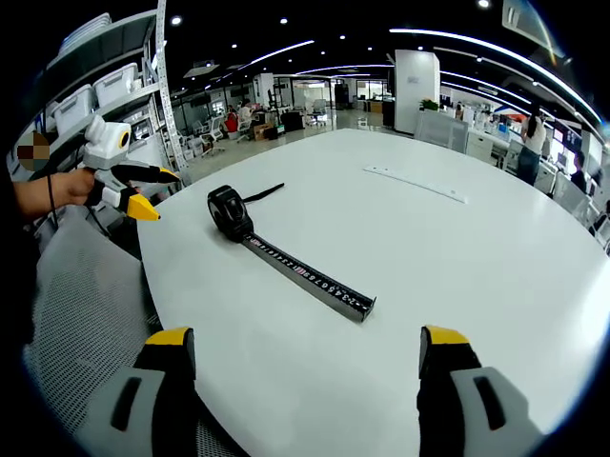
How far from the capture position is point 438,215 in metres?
0.343

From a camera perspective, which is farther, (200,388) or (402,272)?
(402,272)

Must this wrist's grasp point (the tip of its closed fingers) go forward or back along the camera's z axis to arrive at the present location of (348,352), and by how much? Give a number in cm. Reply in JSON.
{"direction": "forward", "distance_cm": 5.3}

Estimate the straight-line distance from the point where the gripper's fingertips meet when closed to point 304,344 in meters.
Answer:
0.084

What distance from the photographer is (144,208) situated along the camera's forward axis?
7.42 inches

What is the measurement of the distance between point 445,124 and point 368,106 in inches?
206.47

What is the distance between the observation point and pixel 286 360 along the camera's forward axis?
177 mm

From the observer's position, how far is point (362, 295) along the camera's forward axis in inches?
8.45

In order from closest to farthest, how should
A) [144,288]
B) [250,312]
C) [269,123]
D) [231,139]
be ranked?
[250,312] → [144,288] → [269,123] → [231,139]

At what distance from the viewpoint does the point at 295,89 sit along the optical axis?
16.395ft

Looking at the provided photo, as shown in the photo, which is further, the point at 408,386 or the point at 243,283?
the point at 243,283

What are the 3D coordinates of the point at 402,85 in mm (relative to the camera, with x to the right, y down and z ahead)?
(2343, -3764, 3576)

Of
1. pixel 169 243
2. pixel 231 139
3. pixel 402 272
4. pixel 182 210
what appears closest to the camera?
pixel 402 272

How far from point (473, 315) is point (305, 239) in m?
0.276

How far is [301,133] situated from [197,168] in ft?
8.113

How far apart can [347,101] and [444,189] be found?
6.528 meters

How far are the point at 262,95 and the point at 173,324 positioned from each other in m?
6.564

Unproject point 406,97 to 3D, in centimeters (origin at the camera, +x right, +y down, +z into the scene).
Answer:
(242.0, -343.0, 369.3)

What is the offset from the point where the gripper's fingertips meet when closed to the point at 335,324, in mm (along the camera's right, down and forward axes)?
(25, 36, 81)

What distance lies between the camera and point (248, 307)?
23.2 cm

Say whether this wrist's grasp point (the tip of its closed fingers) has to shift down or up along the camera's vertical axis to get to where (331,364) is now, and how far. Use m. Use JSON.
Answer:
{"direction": "down", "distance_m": 0.066}

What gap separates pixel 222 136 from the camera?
176.78 inches

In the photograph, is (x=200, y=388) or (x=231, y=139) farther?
(x=231, y=139)

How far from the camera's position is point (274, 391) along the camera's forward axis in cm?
15.0

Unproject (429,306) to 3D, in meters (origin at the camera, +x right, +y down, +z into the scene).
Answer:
(0.147, 0.086, 0.204)

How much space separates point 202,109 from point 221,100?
2.155 feet

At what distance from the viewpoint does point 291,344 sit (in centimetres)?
19.1
